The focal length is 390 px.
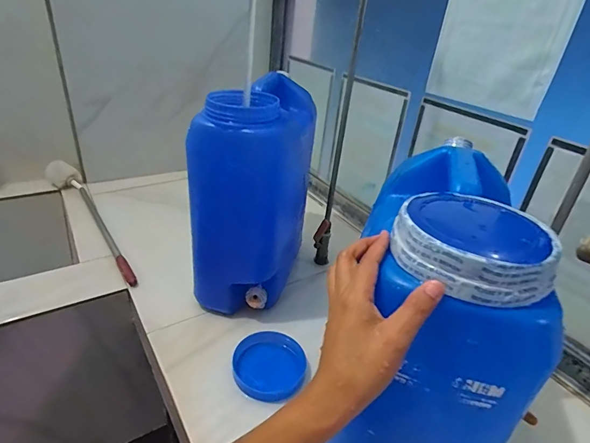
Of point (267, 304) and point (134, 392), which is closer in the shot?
point (267, 304)

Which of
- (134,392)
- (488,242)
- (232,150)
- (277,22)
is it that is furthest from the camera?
(277,22)

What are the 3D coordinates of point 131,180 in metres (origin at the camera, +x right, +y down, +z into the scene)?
(-0.508, -0.126, 1.172)

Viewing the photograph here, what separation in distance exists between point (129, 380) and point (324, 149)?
2.682 feet

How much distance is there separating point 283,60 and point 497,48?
0.692 meters

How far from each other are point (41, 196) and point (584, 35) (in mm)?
1248

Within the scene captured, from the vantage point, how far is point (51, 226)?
1.104 metres

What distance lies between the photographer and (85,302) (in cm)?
74.7

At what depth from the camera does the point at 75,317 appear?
2.495 ft

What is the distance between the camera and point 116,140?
117.5 cm

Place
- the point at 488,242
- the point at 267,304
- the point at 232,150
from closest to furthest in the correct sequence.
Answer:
the point at 488,242 → the point at 232,150 → the point at 267,304

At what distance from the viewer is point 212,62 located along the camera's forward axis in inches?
46.52

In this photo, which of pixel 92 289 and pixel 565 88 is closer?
pixel 565 88

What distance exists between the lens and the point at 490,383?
0.318 m

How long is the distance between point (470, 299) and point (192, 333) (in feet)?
1.792

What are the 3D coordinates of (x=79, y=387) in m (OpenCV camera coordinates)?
(-0.505, 0.387, 0.880)

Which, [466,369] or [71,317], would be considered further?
[71,317]

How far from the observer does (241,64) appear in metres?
1.228

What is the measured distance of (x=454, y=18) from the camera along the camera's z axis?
0.733 m

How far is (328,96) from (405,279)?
0.837 meters

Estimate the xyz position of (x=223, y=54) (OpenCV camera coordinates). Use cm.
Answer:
(-22.2, -51.3, 117.7)

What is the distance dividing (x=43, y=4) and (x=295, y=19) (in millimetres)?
677

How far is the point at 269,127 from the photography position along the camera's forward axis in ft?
1.922
